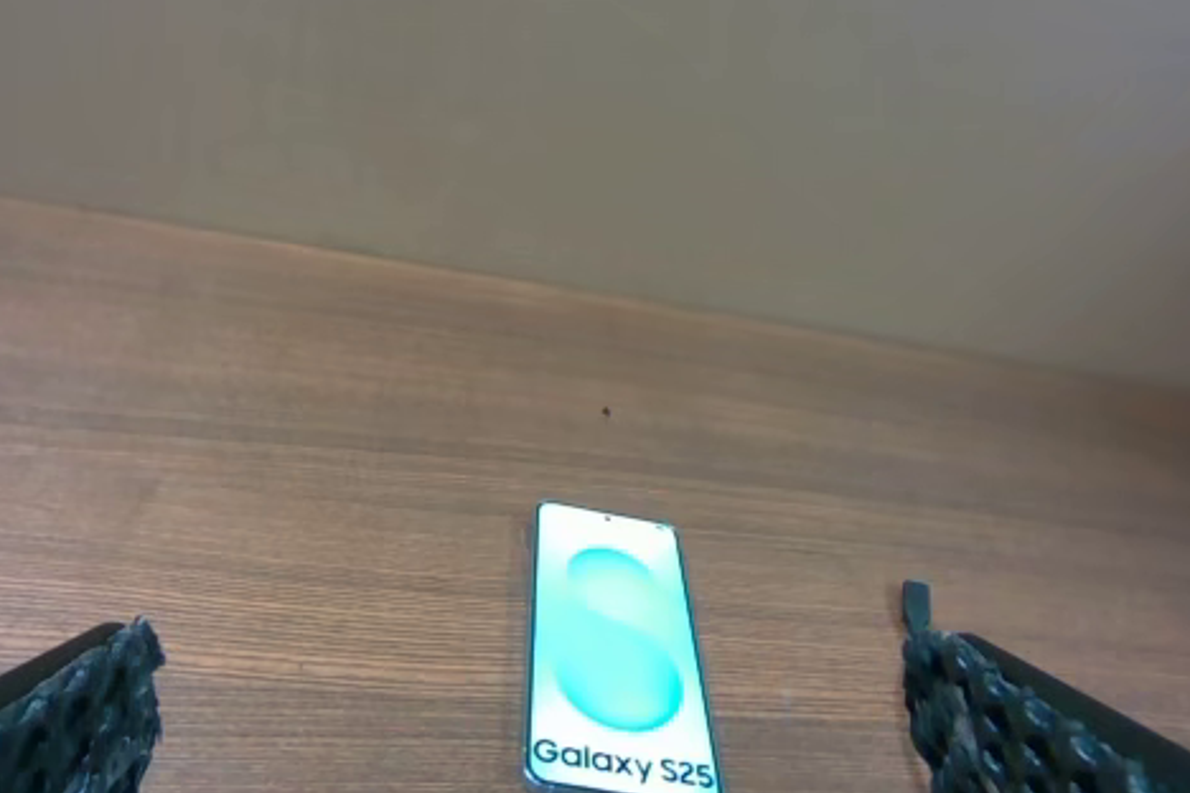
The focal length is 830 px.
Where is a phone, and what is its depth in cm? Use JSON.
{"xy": [616, 705], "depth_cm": 30.1}
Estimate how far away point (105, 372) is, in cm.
41.7
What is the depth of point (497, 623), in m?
0.331
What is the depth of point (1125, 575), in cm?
46.7
